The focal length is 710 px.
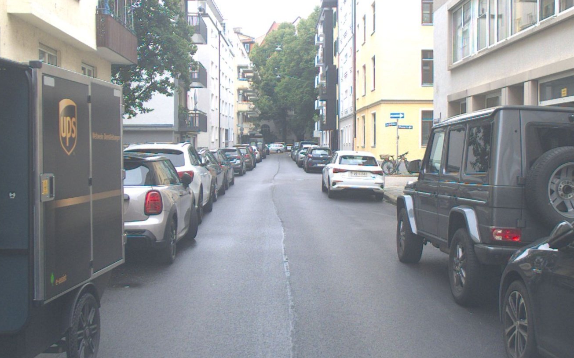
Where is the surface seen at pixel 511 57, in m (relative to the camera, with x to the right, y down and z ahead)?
(5.58, -2.88, 17.49)

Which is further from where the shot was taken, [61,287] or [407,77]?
[407,77]

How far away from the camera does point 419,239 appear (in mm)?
9859

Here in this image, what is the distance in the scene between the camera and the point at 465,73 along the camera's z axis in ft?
71.6

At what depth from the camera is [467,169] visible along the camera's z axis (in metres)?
7.69

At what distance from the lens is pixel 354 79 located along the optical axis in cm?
5354

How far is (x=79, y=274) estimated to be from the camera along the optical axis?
4711 millimetres

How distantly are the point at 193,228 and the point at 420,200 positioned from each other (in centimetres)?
400

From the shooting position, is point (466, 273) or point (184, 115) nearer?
point (466, 273)

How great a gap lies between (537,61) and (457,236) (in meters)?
9.41

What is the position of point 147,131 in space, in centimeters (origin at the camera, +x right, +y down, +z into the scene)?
(-808, -263, 4130)

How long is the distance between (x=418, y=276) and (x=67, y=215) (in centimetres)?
554

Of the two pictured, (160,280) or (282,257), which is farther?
(282,257)

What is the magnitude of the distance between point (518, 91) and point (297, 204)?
21.0 ft

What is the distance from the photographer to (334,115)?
69621 millimetres

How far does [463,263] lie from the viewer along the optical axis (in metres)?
7.47

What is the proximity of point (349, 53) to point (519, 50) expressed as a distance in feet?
134

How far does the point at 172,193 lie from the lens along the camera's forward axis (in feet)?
32.2

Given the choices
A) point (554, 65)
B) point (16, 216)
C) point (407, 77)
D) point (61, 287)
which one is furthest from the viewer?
point (407, 77)

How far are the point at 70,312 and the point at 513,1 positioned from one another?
15.5 m

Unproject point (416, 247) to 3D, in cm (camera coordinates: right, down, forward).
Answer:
(181, 90, 993)

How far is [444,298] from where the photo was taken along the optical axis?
7592 mm

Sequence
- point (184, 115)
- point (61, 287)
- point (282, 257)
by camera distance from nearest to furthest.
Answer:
point (61, 287) → point (282, 257) → point (184, 115)
